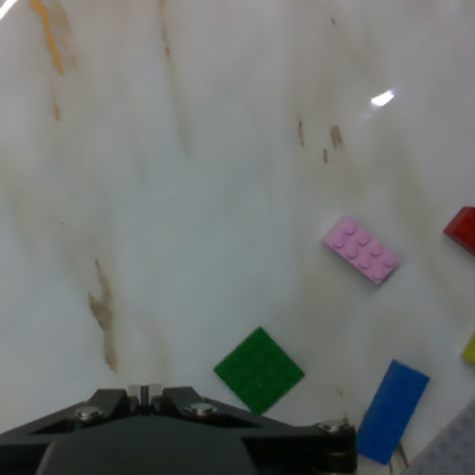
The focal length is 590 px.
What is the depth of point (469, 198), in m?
0.29
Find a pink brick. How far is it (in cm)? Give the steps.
Position in the image: (352, 243)
Endpoints: (333, 227), (389, 272)
Span in pixels = sqrt((389 - 333)^2 + (272 - 227)^2) = 72 px
Actual span ≈ 3.4 cm
Distance from the camera = focal length * actual span / span in pixels = 590 * 3.4 / 72 = 27.9 cm
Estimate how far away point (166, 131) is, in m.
0.29
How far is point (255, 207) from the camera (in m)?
0.29
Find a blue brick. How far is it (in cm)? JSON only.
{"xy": [391, 411], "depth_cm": 28.9}
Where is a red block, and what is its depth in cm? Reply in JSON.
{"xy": [473, 230], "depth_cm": 28.4}
